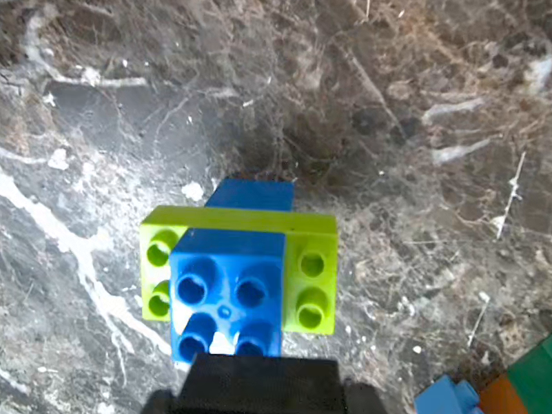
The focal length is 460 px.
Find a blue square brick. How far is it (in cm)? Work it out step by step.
Position in the image: (224, 263)
Edges: (171, 295), (282, 295)
Size in the image = 282 − 171 = 111 px
Physical size ≈ 3.1 cm
Depth = focal length × physical size / size in the image = 460 × 3.1 / 111 = 12.8 cm
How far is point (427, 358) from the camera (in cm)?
20.8
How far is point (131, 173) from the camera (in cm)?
20.8
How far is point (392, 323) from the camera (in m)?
0.207
